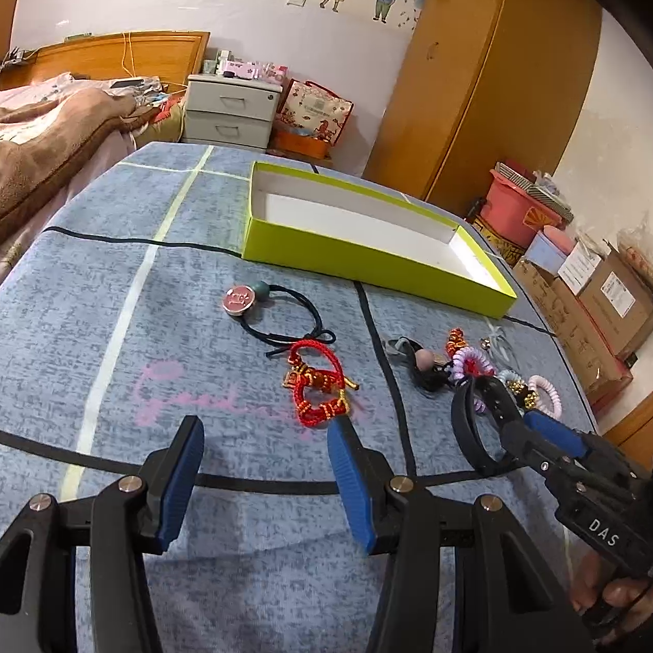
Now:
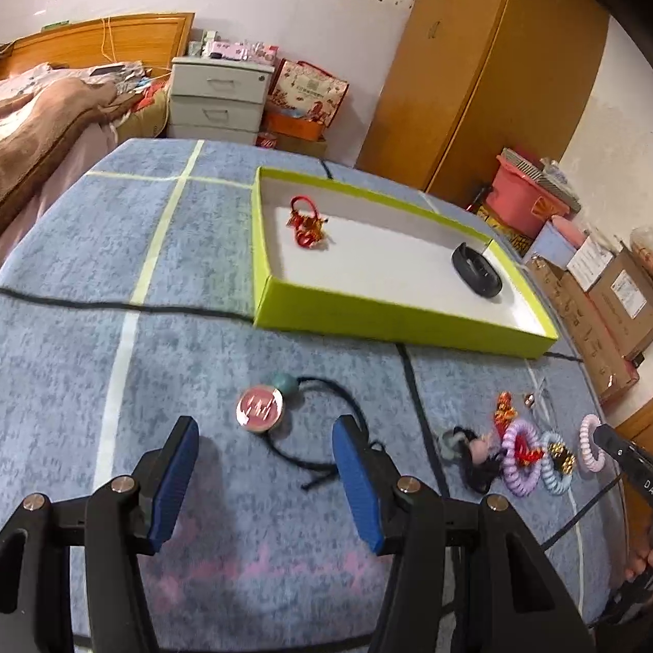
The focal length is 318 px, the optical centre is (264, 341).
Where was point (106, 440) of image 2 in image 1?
[126, 311]
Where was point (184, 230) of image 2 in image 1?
[195, 202]
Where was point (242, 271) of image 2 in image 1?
[236, 229]
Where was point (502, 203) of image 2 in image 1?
[496, 215]
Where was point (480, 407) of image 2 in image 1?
[430, 335]
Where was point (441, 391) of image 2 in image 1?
[392, 316]
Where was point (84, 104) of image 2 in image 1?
[108, 113]
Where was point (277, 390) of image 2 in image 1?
[252, 289]
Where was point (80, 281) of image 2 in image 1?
[115, 227]
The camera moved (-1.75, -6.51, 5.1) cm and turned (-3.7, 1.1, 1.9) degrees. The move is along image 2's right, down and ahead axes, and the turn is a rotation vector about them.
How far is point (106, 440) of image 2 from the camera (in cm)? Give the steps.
In image 1: (126, 311)
Lens distortion: too large to triangulate
Estimated depth ≈ 11.3 cm
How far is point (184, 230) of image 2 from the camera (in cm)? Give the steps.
In image 1: (195, 202)
Lens distortion: too large to triangulate
Estimated depth ≈ 20.7 cm
